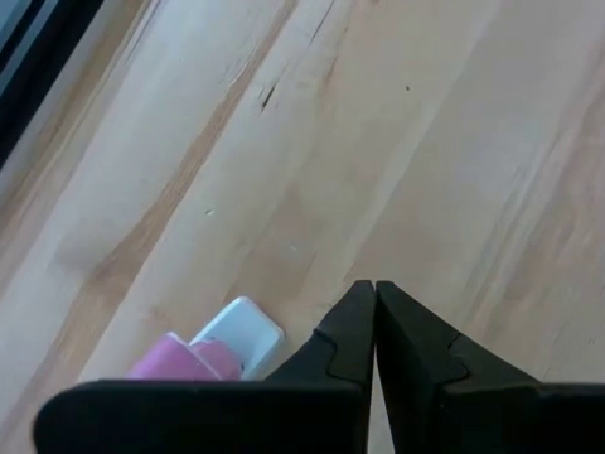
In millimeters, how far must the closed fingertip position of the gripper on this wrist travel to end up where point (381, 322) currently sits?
23

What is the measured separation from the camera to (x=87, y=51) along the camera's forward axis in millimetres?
217

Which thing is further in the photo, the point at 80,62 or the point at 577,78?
the point at 80,62

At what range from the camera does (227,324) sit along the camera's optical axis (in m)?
0.18

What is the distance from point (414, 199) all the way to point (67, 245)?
0.547 feet

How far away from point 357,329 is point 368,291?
2.2 cm

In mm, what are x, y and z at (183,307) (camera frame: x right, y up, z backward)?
(-54, -37, -194)

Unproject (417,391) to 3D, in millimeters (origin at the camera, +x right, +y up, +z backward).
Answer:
(19, -27, -66)

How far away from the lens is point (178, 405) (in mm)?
35

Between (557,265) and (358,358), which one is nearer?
(358,358)

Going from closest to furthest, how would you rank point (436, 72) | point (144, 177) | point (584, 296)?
point (584, 296)
point (436, 72)
point (144, 177)

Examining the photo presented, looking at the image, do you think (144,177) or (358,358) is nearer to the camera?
(358,358)

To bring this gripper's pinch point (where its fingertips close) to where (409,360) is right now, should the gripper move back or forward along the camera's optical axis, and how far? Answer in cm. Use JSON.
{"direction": "back", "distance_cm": 3.8}

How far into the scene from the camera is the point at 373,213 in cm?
18.1

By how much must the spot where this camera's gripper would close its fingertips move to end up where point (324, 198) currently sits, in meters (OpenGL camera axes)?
(-0.011, 0.033, -0.078)

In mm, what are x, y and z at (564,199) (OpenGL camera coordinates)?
(113, 12, -165)

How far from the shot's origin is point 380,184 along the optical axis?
0.595ft

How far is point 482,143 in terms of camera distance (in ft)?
0.57

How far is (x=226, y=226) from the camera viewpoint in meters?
0.19

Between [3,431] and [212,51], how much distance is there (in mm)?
206

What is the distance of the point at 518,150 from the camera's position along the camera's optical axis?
0.17 meters

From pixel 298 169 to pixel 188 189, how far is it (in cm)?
5.3

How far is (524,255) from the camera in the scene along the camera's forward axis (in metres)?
0.17

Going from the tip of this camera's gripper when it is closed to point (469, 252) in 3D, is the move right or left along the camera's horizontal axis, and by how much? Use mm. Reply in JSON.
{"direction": "right", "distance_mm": 51}

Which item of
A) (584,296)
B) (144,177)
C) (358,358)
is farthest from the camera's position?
(144,177)
